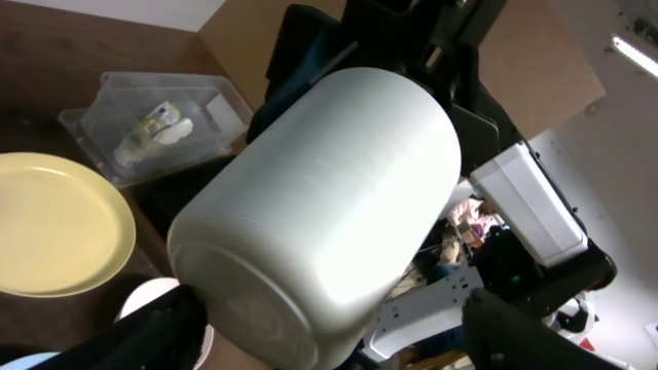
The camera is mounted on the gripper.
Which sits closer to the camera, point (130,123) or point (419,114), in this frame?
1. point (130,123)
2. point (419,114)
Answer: 2
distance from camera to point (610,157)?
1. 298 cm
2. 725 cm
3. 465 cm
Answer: 1
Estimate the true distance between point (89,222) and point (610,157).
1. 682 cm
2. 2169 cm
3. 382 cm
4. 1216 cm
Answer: 3
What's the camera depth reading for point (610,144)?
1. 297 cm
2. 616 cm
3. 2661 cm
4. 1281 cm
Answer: 1
